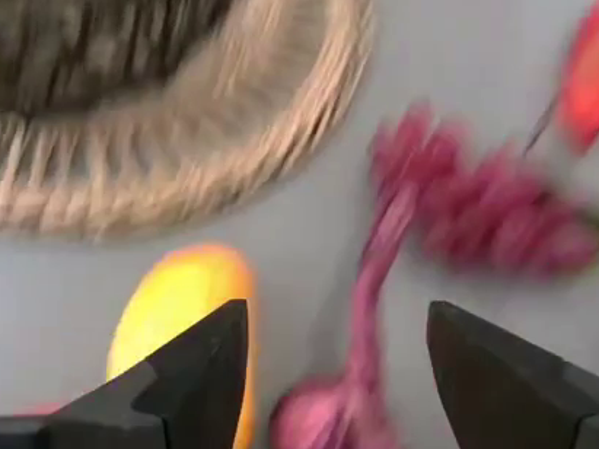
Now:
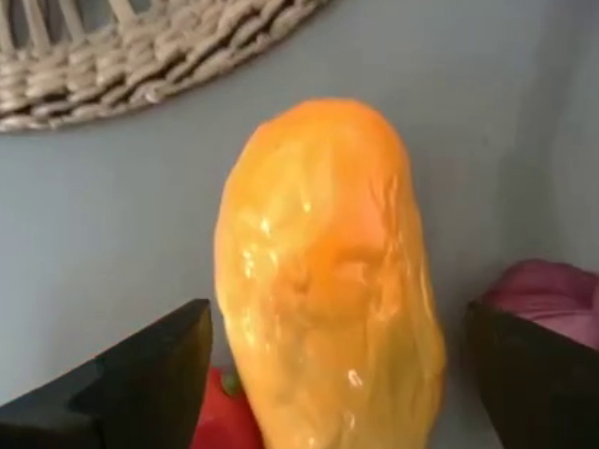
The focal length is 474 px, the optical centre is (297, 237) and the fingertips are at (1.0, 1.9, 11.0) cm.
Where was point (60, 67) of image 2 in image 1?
[45, 193]
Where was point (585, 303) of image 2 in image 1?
[330, 392]
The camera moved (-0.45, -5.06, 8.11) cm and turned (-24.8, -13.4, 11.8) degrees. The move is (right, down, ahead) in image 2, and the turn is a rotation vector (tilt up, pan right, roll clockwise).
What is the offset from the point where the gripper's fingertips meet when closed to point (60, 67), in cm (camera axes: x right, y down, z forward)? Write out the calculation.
Match in image 1: (45, 193)
Lens distortion: small
Corrected for the turn = (45, 193) rotated by (24.8, 13.4, -11.8) degrees = (129, 26)
Disparity in x = 129 - 60 = 69 px
Pixels from centre = 129 - 297 = -168 px
Depth = (focal length * move right - pixels from centre * move ahead) / disparity = (474 * (-0.45) - (-168) * 8.11) / 69 = (-213.3 - (-1362.48)) / 69 = 1149.18 / 69 = 16.7 cm
Right of the camera = (x - centre x) * depth / focal length = (60 - 297) * 16.7 / 474 = -8.3 cm
Down from the camera = (y - centre y) * depth / focal length = (67 - 237) * 16.7 / 474 = -6.0 cm
From the fingertips = (right, down, depth) - fingertips = (-8.3, -6.0, 16.7) - (1.0, 1.9, 11.0) = (-9.3, -7.9, 5.7) cm
Is that point where the fingertips would close? no
